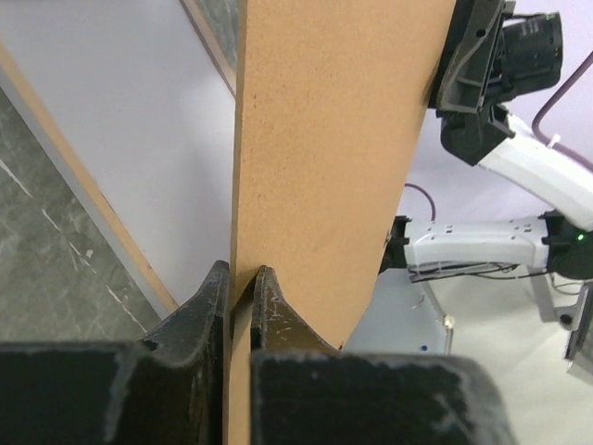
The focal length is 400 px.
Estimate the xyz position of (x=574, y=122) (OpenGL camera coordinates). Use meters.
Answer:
(0.499, 0.179, -0.758)

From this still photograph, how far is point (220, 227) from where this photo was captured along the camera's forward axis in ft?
1.818

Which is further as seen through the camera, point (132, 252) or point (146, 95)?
point (146, 95)

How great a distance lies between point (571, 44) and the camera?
0.682m

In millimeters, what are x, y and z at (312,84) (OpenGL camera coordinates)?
(6, 49, -144)

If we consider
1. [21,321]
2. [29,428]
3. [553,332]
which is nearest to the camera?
[29,428]

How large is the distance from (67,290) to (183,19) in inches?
17.45

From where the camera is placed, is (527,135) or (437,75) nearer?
(437,75)

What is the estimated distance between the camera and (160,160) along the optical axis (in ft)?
1.637

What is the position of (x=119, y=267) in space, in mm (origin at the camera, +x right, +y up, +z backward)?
(-193, -49, -419)

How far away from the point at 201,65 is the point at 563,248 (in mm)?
575

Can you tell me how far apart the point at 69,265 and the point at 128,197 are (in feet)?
0.346

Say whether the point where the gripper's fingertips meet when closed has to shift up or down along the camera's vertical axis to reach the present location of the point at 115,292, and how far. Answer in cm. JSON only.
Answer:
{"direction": "down", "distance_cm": 5.6}

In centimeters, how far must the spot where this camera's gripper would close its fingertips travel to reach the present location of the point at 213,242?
40.0

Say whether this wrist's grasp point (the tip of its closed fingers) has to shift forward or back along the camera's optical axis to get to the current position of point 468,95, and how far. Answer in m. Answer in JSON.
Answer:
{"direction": "forward", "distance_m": 0.234}

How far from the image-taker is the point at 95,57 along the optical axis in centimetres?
45.6

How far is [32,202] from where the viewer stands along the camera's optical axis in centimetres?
36.2

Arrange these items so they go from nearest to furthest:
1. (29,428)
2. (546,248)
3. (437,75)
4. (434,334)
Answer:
1. (29,428)
2. (437,75)
3. (546,248)
4. (434,334)

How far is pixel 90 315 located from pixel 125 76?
0.969 ft

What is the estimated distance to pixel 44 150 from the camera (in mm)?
385

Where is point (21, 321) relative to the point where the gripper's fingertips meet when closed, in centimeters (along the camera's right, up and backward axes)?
(-22.4, -6.9, -18.3)

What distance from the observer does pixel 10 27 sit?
0.380m

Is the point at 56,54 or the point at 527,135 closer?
the point at 56,54

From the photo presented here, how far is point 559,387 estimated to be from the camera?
132.8 cm

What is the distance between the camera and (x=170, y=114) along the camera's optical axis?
0.532m

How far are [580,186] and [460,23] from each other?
0.905 feet
